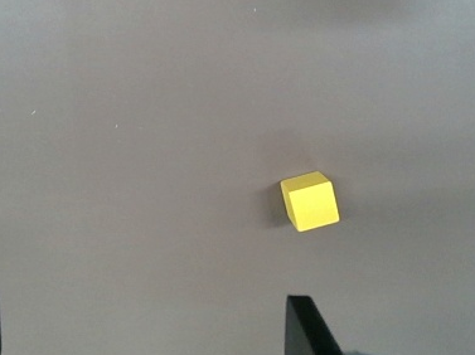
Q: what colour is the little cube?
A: the little cube is yellow.
Q: Can you estimate how wide the yellow block at pixel column 309, row 202 actually is?
A: 5.9 centimetres
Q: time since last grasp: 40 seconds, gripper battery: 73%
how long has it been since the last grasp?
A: it's been 40 seconds since the last grasp.
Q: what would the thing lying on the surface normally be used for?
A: it looks like a simple block, which is normally used for stacking, building or sorting.
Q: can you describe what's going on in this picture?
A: a single small block sits on a plain, mostly empty surface, with soft shadows around it. a dark piece, probably part of the gripper, pokes in at the bottom edge. there are a few tiny light specks on the surface too.
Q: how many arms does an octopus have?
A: eight arms
Q: Depth of the yellow block at pixel column 309, row 202 from the viewer?
A: Depth: 54.1 centimetres.
